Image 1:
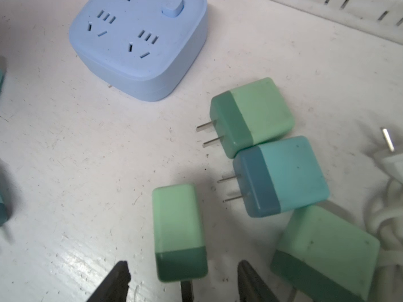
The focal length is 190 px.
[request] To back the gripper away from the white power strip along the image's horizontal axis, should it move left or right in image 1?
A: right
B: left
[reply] B
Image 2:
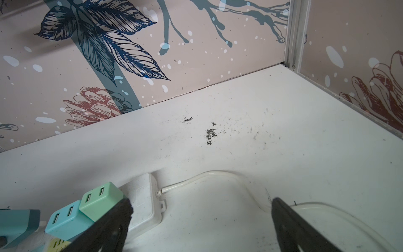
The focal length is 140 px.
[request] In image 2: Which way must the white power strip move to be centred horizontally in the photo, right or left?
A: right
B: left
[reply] A
